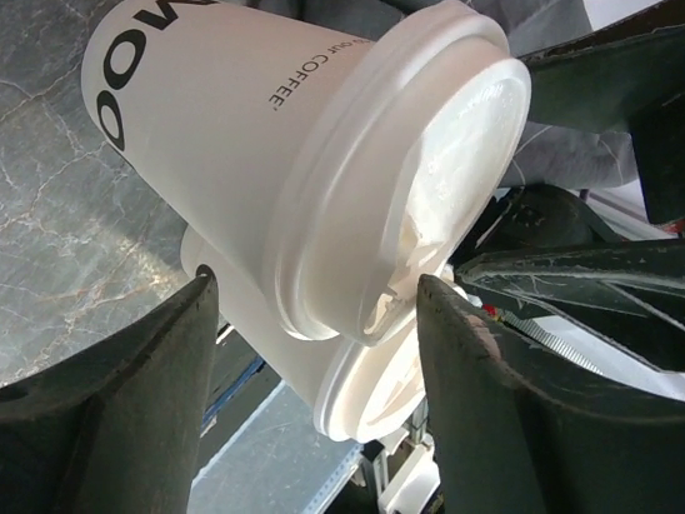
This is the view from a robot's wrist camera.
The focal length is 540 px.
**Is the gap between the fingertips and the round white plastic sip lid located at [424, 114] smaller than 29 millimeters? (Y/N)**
N

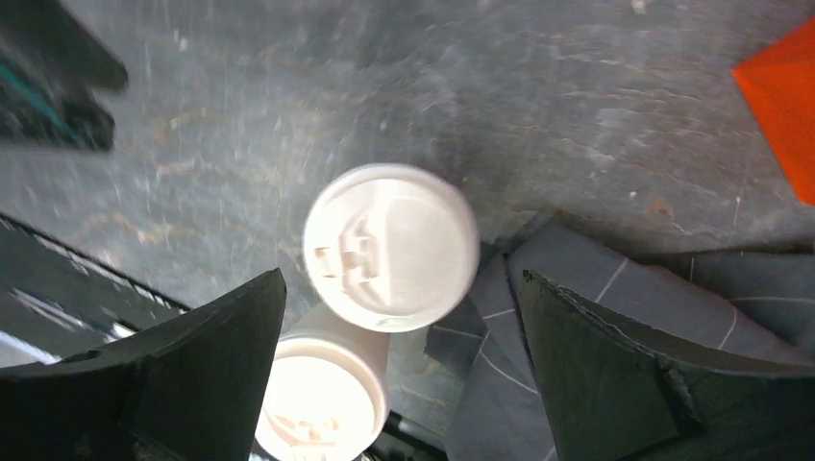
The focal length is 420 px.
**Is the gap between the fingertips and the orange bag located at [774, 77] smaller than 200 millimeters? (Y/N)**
N

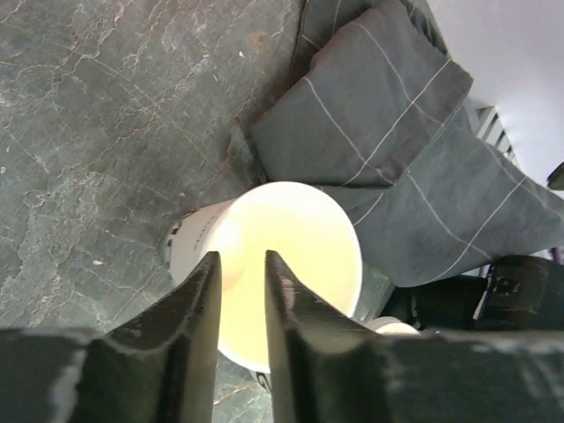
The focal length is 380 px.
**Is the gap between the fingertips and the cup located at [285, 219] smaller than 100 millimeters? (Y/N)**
Y

